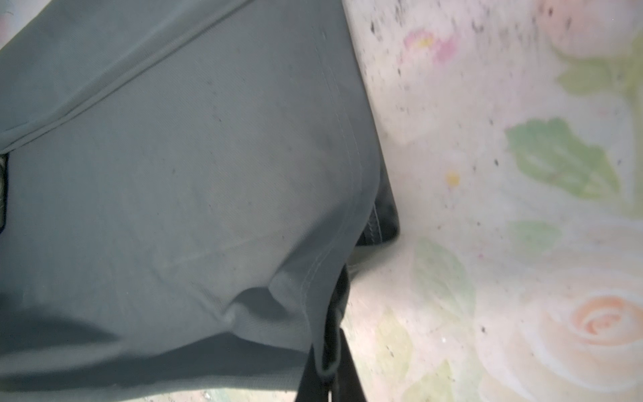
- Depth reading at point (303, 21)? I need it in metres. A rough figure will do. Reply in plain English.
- The camera is 0.14 m from point (303, 21).
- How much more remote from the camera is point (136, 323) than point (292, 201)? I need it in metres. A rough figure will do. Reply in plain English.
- About 0.05 m.
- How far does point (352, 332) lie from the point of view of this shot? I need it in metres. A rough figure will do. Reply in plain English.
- 0.14 m from the camera.
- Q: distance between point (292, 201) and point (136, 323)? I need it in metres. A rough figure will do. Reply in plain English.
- Straight line: 0.18 m.
